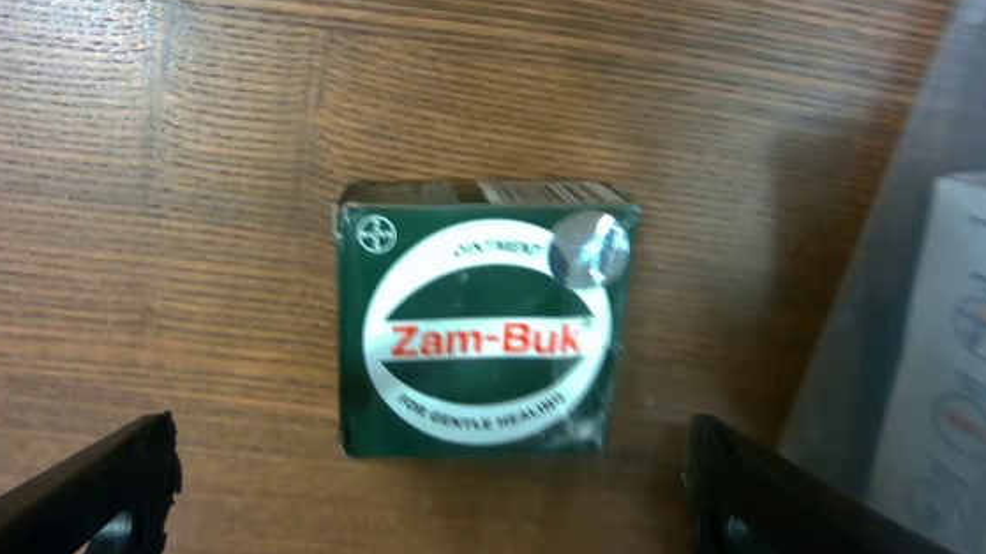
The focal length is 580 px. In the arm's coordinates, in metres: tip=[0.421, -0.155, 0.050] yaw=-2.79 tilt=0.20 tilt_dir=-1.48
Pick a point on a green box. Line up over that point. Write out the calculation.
Green box: at (485, 263)
Going straight down, the gripper lands at: (420, 355)
Gap right in the image ≈ 0.014 m
Gap up in the image ≈ 0.021 m
Image right, in the arm's axes = (cos(yaw), sin(yaw)) = (cos(-2.79), sin(-2.79)) = (-0.939, -0.344)
Image up, in the arm's axes = (-sin(yaw), cos(yaw)) = (0.344, -0.939)
Move = gap right × image right + gap up × image up = 0.014 × (-0.939, -0.344) + 0.021 × (0.344, -0.939) = (-0.006, -0.025) m
Target = tip + move = (0.421, -0.155) + (-0.006, -0.025) = (0.415, -0.180) m
Distance to move = √((-0.006)² + (-0.025)²) = 0.026 m
Lined up already (within 0.02 m)? 0.026 ≥ 0.02, so no
